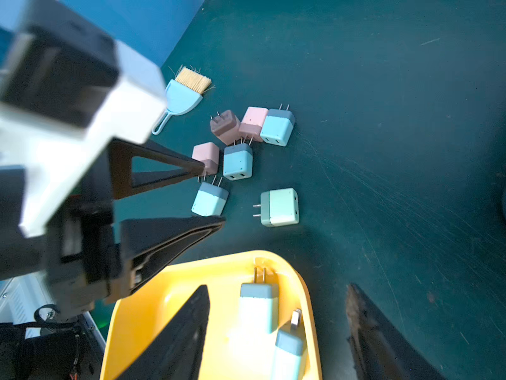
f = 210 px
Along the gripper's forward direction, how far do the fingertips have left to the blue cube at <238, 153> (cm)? It's 24.6 centimeters.
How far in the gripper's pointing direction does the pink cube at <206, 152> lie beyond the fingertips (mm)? About 271 millimeters, forward only.
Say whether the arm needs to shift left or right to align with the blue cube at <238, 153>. Going by the photo, left.
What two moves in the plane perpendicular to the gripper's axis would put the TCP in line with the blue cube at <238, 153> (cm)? Shift 5.5 centimeters to the left and 2.3 centimeters down.
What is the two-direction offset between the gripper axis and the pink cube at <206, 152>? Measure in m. The in-plane displacement from the gripper axis to the pink cube at <206, 152> amounts to 0.112 meters to the left and 0.030 meters down.
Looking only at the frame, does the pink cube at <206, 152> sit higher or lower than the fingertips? In the frame, the pink cube at <206, 152> appears higher than the fingertips.
